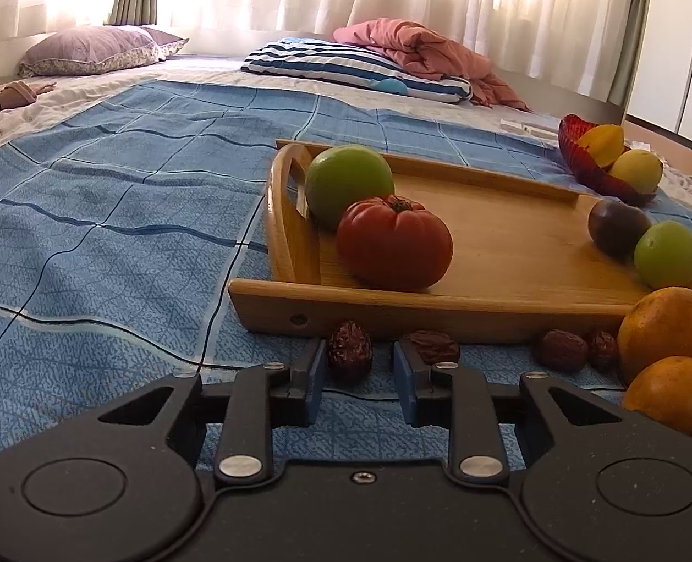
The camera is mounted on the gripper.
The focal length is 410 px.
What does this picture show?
A black two-fingered gripper faces a wooden tray with a tomato and other fruit, with dried dates and orange fruits nearby on a blue patterned cloth.
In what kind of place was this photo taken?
On a bed in a bedroom
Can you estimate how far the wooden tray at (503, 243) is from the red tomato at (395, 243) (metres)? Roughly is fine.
About 0.14 m.
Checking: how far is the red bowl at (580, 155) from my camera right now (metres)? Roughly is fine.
About 0.55 m.
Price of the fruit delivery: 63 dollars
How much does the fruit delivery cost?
63 dollars
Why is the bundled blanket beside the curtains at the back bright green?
The bundled blanket at the back is pink, not green.
